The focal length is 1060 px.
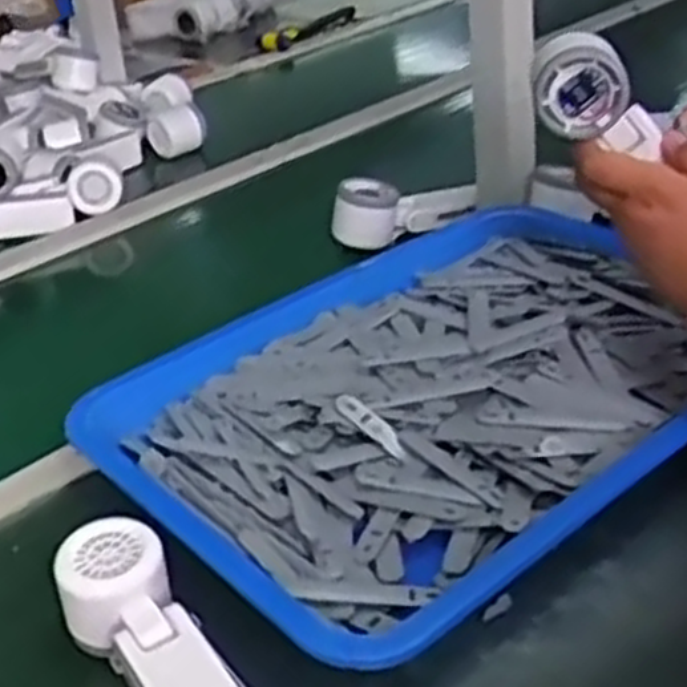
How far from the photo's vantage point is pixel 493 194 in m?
1.005

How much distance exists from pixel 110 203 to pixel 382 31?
82.0 centimetres

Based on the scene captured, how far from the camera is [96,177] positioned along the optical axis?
3.655 feet

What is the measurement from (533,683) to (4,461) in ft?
2.830

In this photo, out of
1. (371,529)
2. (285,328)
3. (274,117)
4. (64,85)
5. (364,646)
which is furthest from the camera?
(274,117)

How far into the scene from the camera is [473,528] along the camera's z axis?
62.6cm

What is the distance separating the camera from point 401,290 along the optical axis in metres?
0.860

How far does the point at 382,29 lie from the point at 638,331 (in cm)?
110.6

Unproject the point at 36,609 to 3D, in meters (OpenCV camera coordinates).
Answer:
(-0.178, 0.154, 0.614)

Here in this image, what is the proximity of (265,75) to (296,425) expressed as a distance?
108.2cm

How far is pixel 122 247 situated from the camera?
1141mm

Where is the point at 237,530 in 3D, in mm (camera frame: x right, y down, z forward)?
(-63, 110, 625)

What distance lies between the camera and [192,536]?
0.609 meters

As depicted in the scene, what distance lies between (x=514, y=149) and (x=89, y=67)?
26.95 inches

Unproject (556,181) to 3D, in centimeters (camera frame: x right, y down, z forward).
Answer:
(18.9, -14.4, 94.5)

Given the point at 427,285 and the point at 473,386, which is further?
the point at 427,285

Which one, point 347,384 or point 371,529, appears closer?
point 371,529

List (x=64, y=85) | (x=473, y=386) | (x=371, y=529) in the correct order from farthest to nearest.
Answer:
(x=64, y=85), (x=473, y=386), (x=371, y=529)

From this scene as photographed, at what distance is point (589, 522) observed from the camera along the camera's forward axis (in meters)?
0.618

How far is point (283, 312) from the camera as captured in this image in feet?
2.733

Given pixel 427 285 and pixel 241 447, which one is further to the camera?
pixel 427 285

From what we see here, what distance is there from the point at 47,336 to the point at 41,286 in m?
0.065

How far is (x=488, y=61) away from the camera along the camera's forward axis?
0.926m
